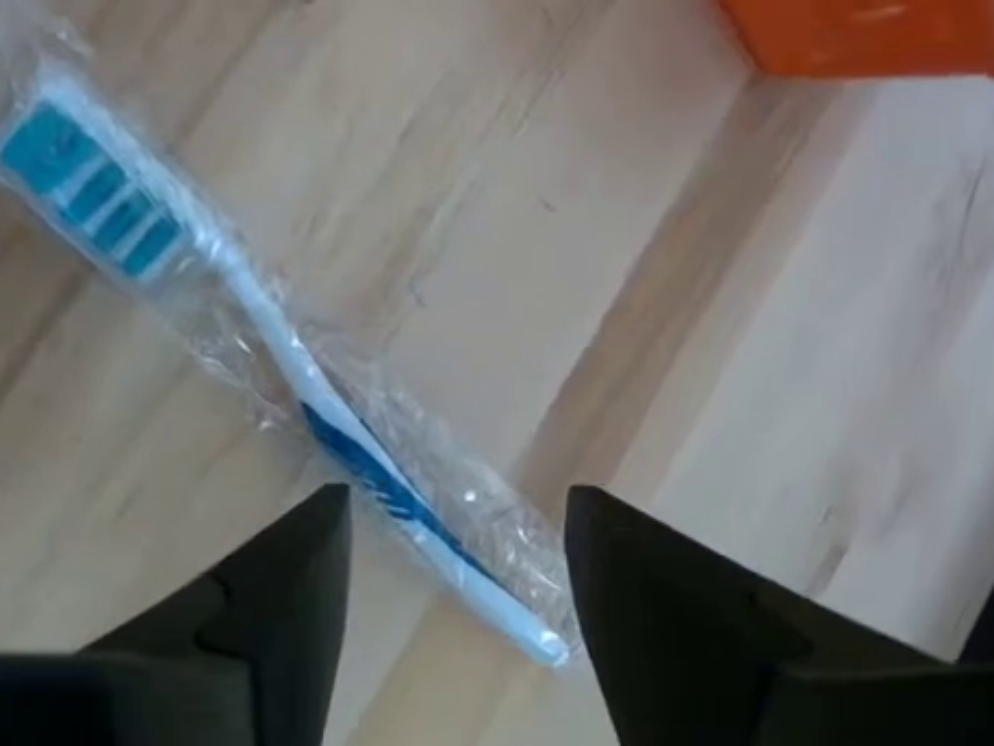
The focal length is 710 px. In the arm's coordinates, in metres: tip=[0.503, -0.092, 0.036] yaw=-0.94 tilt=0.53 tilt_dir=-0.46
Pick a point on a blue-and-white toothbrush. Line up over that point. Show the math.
Blue-and-white toothbrush: at (374, 467)
Spot straight below the gripper: (357, 463)
Gap right in the image ≈ 0.003 m
Gap up in the image ≈ -0.001 m
Image right, in the arm's axes = (cos(yaw), sin(yaw)) = (cos(-0.94), sin(-0.94)) = (0.590, -0.808)
Image up, in the arm's axes = (-sin(yaw), cos(yaw)) = (0.808, 0.590)
Move = gap right × image right + gap up × image up = 0.003 × (0.590, -0.808) + (-0.001) × (0.808, 0.590) = (0.001, -0.003) m
Target = tip + move = (0.503, -0.092) + (0.001, -0.003) = (0.504, -0.095) m
Distance to move = √(0.001² + (-0.003)²) = 0.003 m
Lined up already (within 0.02 m)? 0.003 < 0.02, so yes
